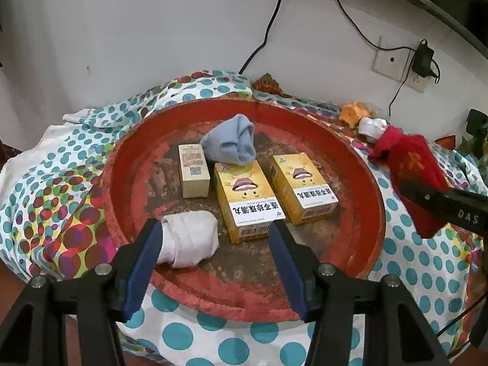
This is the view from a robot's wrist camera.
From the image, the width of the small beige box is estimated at 30 mm.
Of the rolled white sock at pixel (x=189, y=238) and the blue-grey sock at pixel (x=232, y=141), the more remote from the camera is the blue-grey sock.
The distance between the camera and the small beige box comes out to 250 mm.
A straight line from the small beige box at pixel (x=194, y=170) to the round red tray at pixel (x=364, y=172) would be 221 mm long.
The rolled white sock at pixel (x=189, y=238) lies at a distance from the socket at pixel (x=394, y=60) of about 545 mm.
